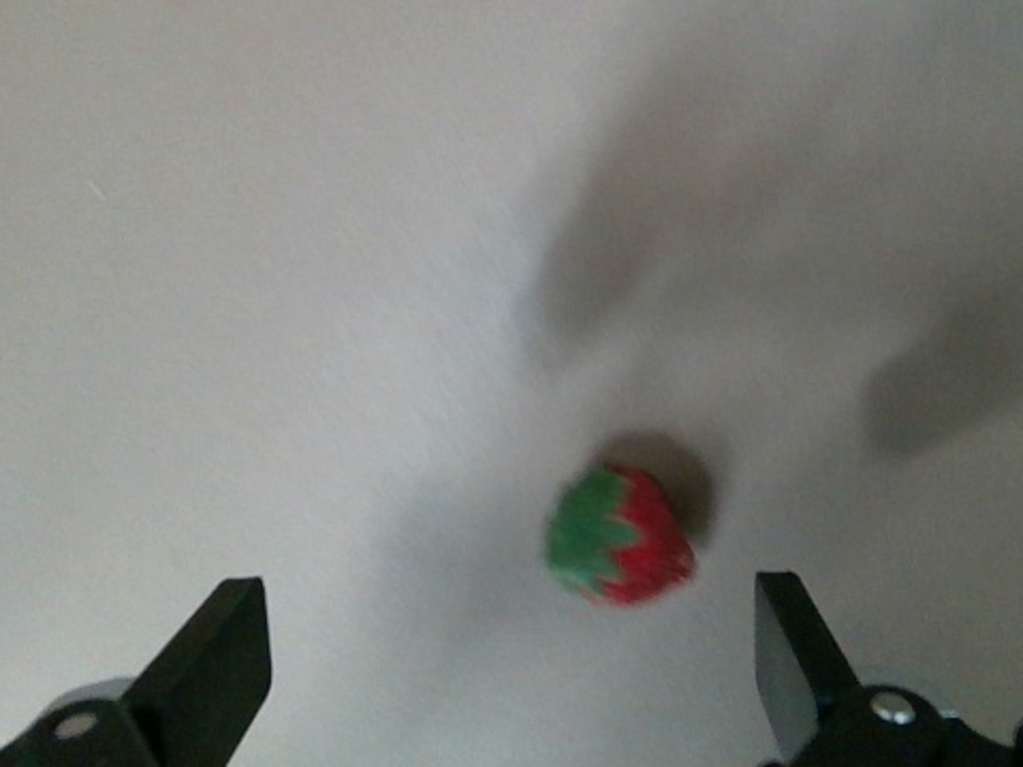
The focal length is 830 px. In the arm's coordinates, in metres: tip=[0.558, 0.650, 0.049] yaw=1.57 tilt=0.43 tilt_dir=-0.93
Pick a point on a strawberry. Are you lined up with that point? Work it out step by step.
Strawberry: pixel (620, 550)
Spot straight below the gripper: (569, 490)
Gap right in the image ≈ 0.015 m
Gap up in the image ≈ -0.007 m
Image right, in the arm's axes = (cos(yaw), sin(yaw)) = (cos(1.57), sin(1.57)) = (0.001, 1.000)
Image up, in the arm's axes = (-sin(yaw), cos(yaw)) = (-1.000, 0.001)
Move = gap right * image right + gap up * image up = 0.015 * (0.001, 1.000) + (-0.007) * (-1.000, 0.001) = (0.007, 0.015) m
Target = tip + move = (0.558, 0.650) + (0.007, 0.015) = (0.565, 0.665) m
Distance to move = sqrt(0.007^2 + 0.015^2) = 0.017 m
Lined up (within 0.02 m)? 0.017 < 0.02, so yes
